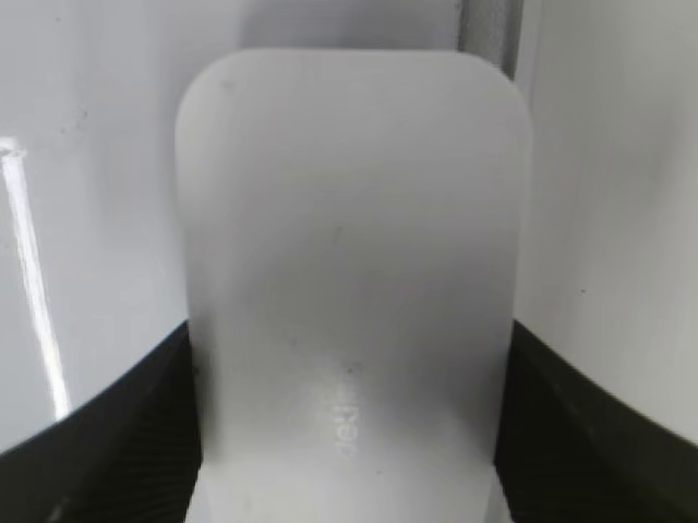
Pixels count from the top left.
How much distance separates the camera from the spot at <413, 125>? Approximately 8.8 centimeters.
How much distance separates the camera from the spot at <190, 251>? Approximately 9.5 centimeters.
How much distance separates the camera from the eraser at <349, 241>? Approximately 9.3 centimeters.
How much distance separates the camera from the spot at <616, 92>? Approximately 15.0 centimeters.
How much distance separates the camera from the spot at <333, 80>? Approximately 8.6 centimeters.
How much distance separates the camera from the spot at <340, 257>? Approximately 9.4 centimeters.
